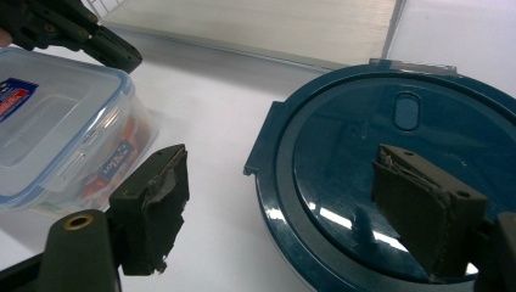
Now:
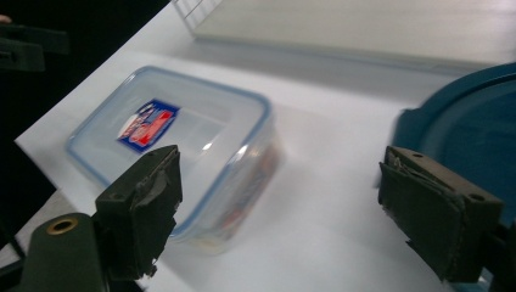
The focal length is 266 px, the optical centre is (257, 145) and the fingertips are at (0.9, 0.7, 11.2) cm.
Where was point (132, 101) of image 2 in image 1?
out of view
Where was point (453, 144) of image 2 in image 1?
[307, 132]
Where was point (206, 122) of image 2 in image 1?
[59, 99]
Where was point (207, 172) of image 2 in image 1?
[57, 142]
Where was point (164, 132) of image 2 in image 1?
[17, 108]
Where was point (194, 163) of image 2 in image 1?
[44, 135]
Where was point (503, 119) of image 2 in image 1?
[345, 113]
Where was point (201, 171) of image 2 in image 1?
[50, 142]
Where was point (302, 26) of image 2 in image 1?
[210, 22]
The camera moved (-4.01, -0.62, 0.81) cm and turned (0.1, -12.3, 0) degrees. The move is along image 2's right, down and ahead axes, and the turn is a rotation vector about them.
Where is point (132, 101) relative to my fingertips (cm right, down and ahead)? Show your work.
Same point in image 1: out of view, so can't triangulate
Depth by eye ≈ 25.8 cm
Right of the camera ≈ -12.3 cm
Down from the camera ≈ -4.3 cm
From the fingertips = (right, down, depth) - fingertips = (-12.3, -4.3, 25.8) - (0.9, 0.7, 11.2) = (-13.2, -5.0, 14.6) cm
Between the fingers? no
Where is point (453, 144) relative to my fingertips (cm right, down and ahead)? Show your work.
Same point in image 1: (307, 132)
Lens distortion: small
Without the rotation = (307, 132) rotated by (-0.1, 12.3, 0) degrees = (370, 132)
Disparity in x = 370 - 453 = -83 px
Pixels from centre = 370 - 257 = 113 px
Depth = (focal length × move right - pixels from centre × move ahead) / disparity = (266 × (-4.01) - 113 × 0.81) / (-83) = (-1066.66 - 91.53) / (-83) = -1158.19 / (-83) = 14.0 cm
Right of the camera = (x - centre x) × depth / focal length = (453 - 257) × 14.0 / 266 = 10.3 cm
Down from the camera = (y - centre y) × depth / focal length = (144 - 145) × 14.0 / 266 = -0.1 cm
From the fingertips = (right, down, depth) - fingertips = (10.3, -0.1, 14.0) - (0.9, 0.7, 11.2) = (9.4, -0.8, 2.8) cm
Between the fingers? no
